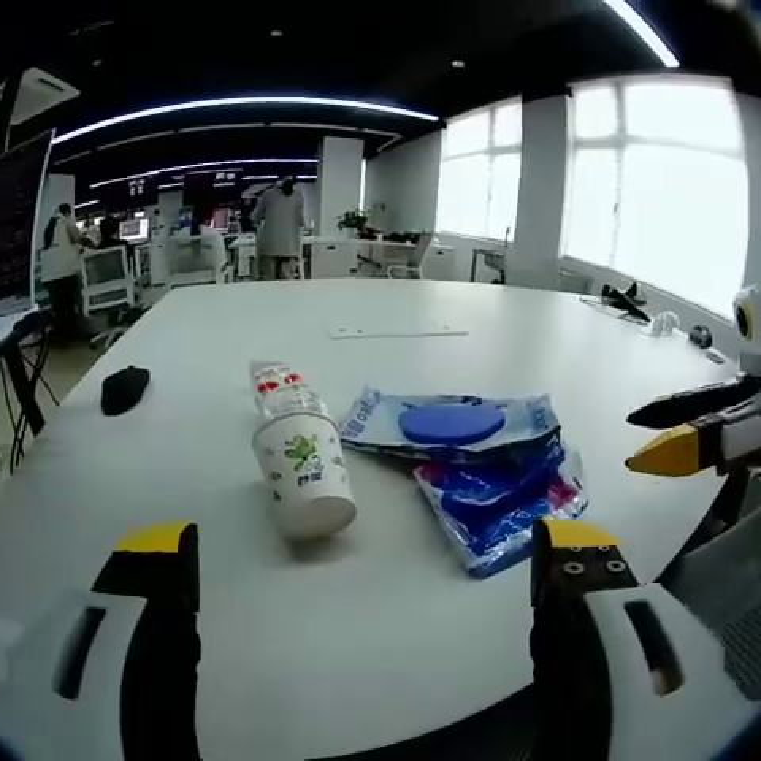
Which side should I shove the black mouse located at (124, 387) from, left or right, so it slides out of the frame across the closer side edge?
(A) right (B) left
(A)
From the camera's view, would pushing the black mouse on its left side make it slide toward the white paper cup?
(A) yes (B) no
(A)
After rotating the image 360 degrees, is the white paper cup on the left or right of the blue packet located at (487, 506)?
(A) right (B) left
(B)
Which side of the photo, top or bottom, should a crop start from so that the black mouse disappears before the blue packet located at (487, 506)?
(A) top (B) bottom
(A)
